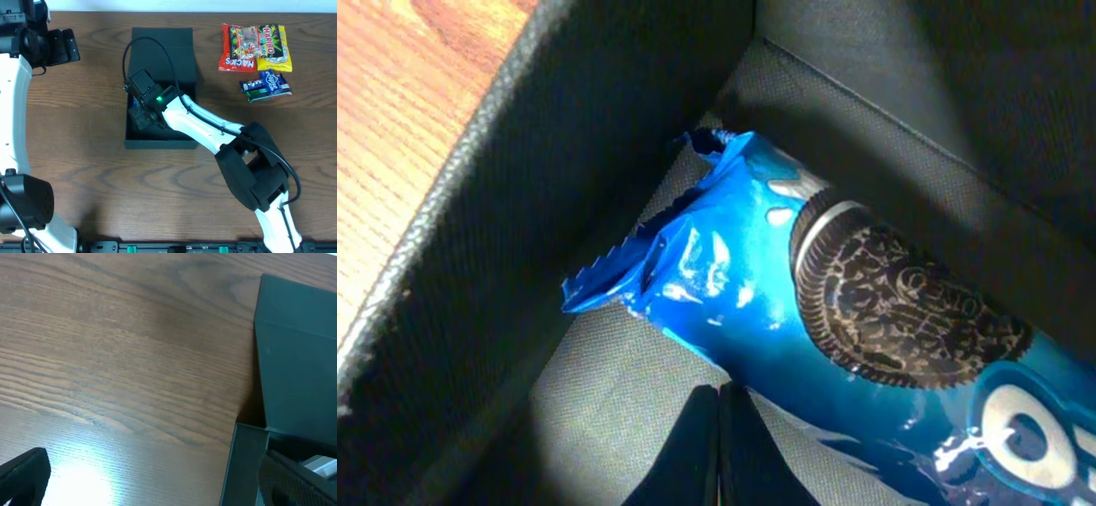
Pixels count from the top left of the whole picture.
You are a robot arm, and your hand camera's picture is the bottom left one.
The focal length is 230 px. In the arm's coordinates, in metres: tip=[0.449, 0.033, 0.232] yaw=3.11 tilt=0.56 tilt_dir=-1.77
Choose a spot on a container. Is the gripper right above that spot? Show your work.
Container: pixel (318, 365)
Going straight down, the gripper lands at: (133, 417)
Offset right in the picture ≈ 0.270 m
Offset up in the picture ≈ 0.080 m
Picture right, in the arm's axes = (cos(yaw), sin(yaw)) = (cos(3.11), sin(3.11)) = (-1.000, 0.032)
Picture up, in the arm's axes = (-sin(yaw), cos(yaw)) = (-0.032, -1.000)
Move = offset right × picture right + offset up × picture up = 0.270 × (-1.000, 0.032) + 0.080 × (-0.032, -1.000) = (-0.273, -0.071) m
Target = tip + move = (0.449, 0.033) + (-0.273, -0.071) = (0.176, -0.038) m
Distance to move = √((-0.273)² + (-0.071)²) = 0.282 m
Lined up (within 0.02 m)? 0.282 ≥ 0.02, so no
